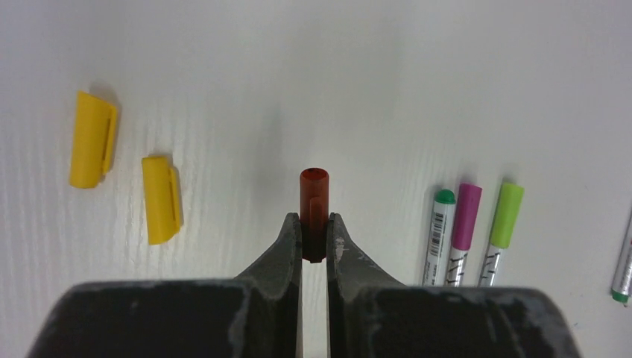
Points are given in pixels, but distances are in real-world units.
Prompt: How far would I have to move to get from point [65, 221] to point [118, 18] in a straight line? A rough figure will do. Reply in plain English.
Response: Around 10 centimetres.

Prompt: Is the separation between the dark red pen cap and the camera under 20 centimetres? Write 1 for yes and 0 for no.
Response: 1

